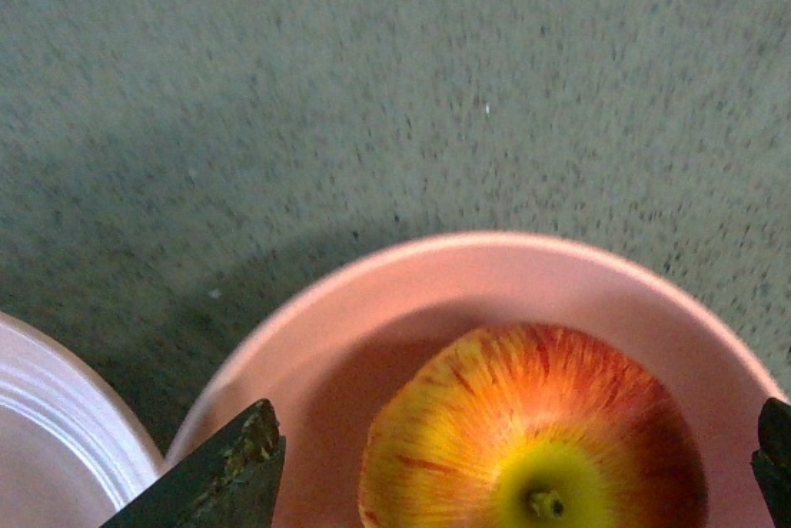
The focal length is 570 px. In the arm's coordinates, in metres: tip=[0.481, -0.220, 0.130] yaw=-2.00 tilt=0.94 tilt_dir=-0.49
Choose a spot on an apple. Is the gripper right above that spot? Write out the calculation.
Apple: at (532, 487)
Spot straight below the gripper: (504, 410)
Gap right in the image ≈ 0.005 m
Gap up in the image ≈ -0.013 m
Image right, in the arm's axes = (cos(yaw), sin(yaw)) = (cos(-2.00), sin(-2.00)) = (-0.416, -0.909)
Image up, in the arm's axes = (-sin(yaw), cos(yaw)) = (0.909, -0.416)
Move = gap right * image right + gap up * image up = 0.005 * (-0.416, -0.909) + (-0.013) * (0.909, -0.416) = (-0.014, 0.001) m
Target = tip + move = (0.481, -0.220) + (-0.014, 0.001) = (0.467, -0.219) m
Length of the move = sqrt((-0.014)^2 + 0.001^2) = 0.014 m
Lined up (within 0.02 m)? 0.014 < 0.02, so yes
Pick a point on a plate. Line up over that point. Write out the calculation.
Plate: at (43, 451)
Spot straight below the gripper: (504, 410)
Gap right in the image ≈ -0.107 m
Gap up in the image ≈ -0.004 m
Image right, in the arm's axes = (cos(yaw), sin(yaw)) = (cos(-2.00), sin(-2.00)) = (-0.416, -0.909)
Image up, in the arm's axes = (-sin(yaw), cos(yaw)) = (0.909, -0.416)
Move = gap right * image right + gap up * image up = -0.107 * (-0.416, -0.909) + (-0.004) * (0.909, -0.416) = (0.041, 0.099) m
Target = tip + move = (0.481, -0.220) + (0.041, 0.099) = (0.522, -0.121) m
Length of the move = sqrt(0.041^2 + 0.099^2) = 0.107 m
Already lined up (within 0.02 m)? 0.107 >= 0.02, so no
